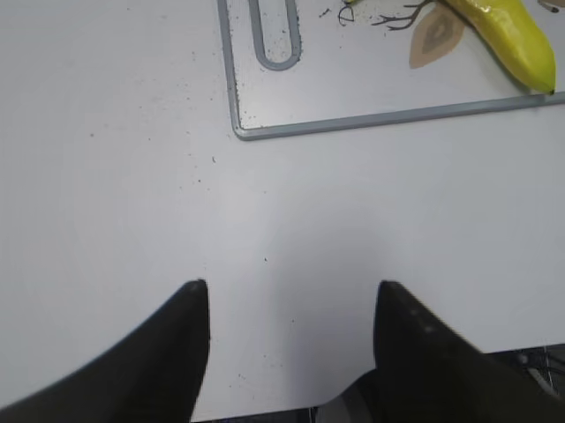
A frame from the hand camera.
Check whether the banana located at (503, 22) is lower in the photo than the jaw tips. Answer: No.
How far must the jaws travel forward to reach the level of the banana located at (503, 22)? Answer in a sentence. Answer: The gripper's remaining advance to be level with the banana located at (503, 22) is 27.5 centimeters.
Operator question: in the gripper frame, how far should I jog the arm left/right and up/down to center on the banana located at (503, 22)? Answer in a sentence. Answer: Aligning the claw with the banana located at (503, 22) in the tool frame takes 17.0 centimeters to the right and 8.3 centimeters up.
